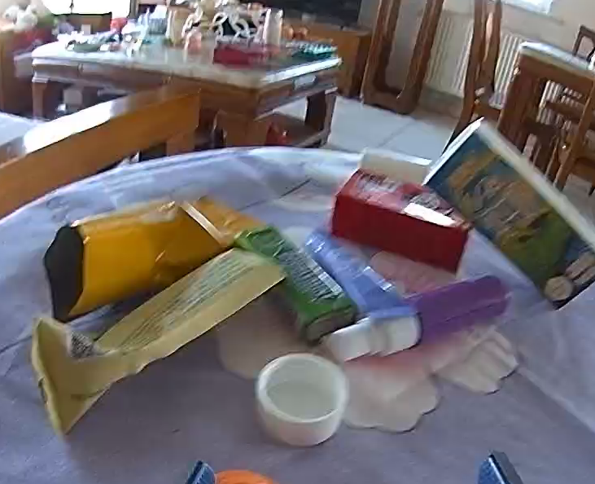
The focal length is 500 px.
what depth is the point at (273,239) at 25.3 centimetres.
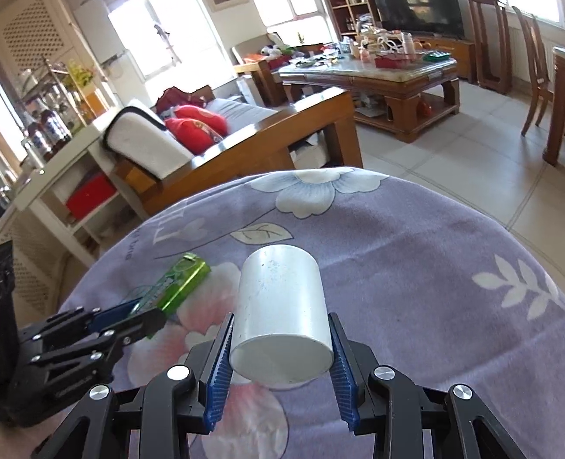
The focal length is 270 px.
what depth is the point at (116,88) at 230.1 centimetres.
